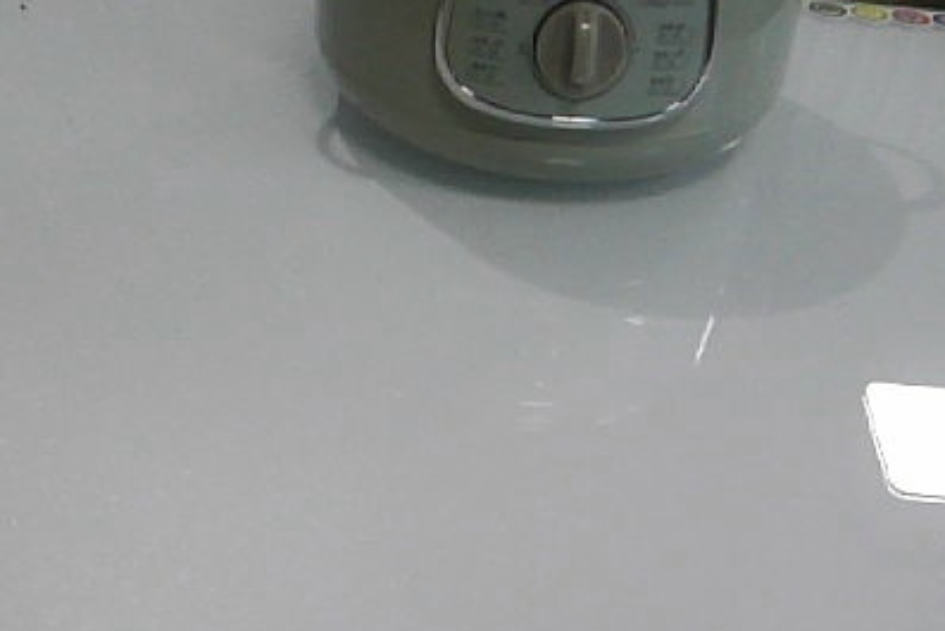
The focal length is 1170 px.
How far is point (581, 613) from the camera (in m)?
0.375
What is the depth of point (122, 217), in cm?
53.3
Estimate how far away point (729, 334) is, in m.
0.501
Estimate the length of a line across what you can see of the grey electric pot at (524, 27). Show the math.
Real span ≈ 22.7 cm
Edge pixels: (320, 32), (791, 32)
Span in the image = 791 − 320 = 471 px
